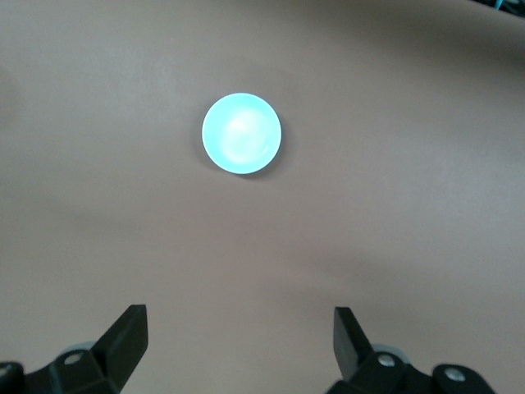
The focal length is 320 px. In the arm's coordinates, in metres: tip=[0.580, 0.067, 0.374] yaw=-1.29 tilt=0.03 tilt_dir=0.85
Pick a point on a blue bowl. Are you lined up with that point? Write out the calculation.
Blue bowl: pixel (243, 133)
Going straight down, the gripper lands at: (259, 213)
Error right in the picture: about -0.025 m
Error up in the picture: about 0.133 m
Picture right, in the arm's axes = (cos(yaw), sin(yaw)) = (cos(-1.29), sin(-1.29)) = (0.277, -0.961)
Picture up, in the arm's axes = (-sin(yaw), cos(yaw)) = (0.961, 0.277)
Move = error right * picture right + error up * picture up = -0.025 * (0.277, -0.961) + 0.133 * (0.961, 0.277) = (0.121, 0.061) m
New position = tip + move = (0.580, 0.067) + (0.121, 0.061) = (0.701, 0.128) m
Distance to move = sqrt(0.121^2 + 0.061^2) = 0.136 m
Lined up (within 0.02 m)? 0.136 >= 0.02, so no
